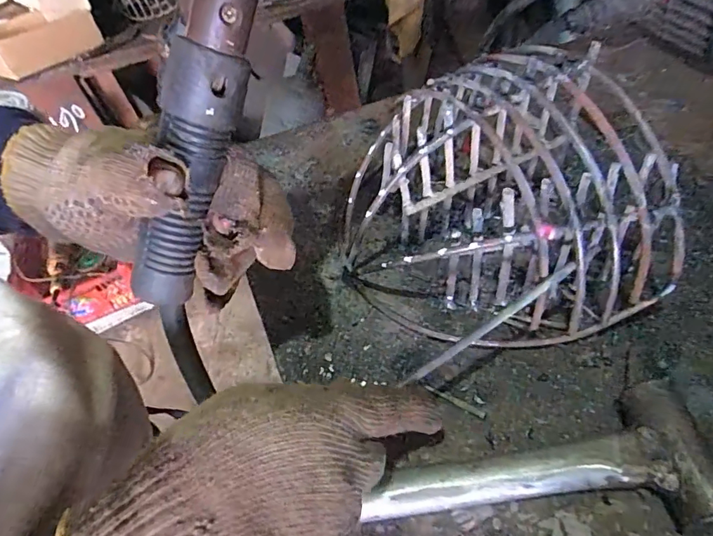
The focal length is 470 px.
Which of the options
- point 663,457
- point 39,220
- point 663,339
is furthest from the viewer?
point 663,339

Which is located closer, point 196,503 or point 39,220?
point 196,503

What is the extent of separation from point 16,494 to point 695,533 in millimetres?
327

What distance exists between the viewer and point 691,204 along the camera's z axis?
1.238 feet

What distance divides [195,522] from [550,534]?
0.587 ft

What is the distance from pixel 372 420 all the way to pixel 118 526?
0.10 metres

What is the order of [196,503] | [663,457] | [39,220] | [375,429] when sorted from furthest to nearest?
[39,220]
[663,457]
[375,429]
[196,503]

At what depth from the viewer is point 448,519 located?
0.817 feet

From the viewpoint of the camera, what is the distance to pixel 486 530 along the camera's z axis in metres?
0.24

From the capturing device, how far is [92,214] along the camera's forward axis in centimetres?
22.3

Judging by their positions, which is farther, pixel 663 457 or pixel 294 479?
pixel 663 457

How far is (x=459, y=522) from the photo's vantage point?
0.813 feet

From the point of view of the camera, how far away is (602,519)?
24.1 centimetres

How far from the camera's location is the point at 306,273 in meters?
0.36

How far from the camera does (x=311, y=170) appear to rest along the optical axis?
440mm

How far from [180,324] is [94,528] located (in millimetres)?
115

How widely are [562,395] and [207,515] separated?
0.22 m

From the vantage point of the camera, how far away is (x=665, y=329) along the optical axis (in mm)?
307

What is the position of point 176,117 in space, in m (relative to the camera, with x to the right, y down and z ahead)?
(-0.079, -0.066, 0.206)

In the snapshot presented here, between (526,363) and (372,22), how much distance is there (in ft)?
4.76

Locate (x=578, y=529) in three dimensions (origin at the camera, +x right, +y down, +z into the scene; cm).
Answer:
(11.4, 13.4, 24.0)

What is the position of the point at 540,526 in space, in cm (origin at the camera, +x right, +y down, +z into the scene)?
(9.5, 13.4, 24.2)

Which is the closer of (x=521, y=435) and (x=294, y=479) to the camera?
(x=294, y=479)
